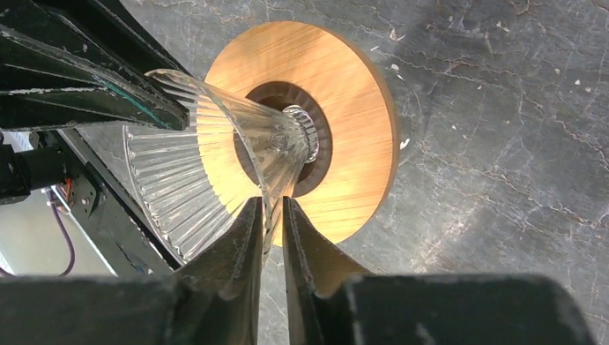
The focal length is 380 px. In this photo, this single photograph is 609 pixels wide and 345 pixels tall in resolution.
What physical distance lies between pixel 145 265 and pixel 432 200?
0.419 m

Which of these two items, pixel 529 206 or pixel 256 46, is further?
pixel 529 206

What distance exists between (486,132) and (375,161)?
0.149 metres

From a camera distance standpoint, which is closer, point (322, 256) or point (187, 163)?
point (322, 256)

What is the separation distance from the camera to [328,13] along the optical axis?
1.048 ft

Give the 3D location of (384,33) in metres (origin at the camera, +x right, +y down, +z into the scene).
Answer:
(0.063, -0.109, 0.301)

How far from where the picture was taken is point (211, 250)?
0.304 feet

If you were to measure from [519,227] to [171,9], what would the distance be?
0.394m

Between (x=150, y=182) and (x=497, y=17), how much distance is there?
0.247 metres

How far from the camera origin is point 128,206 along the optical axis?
549 millimetres

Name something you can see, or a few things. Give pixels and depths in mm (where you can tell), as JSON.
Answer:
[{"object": "cone", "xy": [258, 139], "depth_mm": 142}, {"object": "ring", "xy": [346, 99]}]

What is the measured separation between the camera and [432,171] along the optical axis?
309 mm

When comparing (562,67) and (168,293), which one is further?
(562,67)

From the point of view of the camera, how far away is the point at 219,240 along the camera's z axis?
3.92 inches

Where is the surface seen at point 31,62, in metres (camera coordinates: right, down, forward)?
(-0.099, -0.040, 0.129)

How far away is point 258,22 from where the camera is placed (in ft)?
1.166

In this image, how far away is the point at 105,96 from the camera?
5.67 inches

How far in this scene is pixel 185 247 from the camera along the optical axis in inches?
7.43
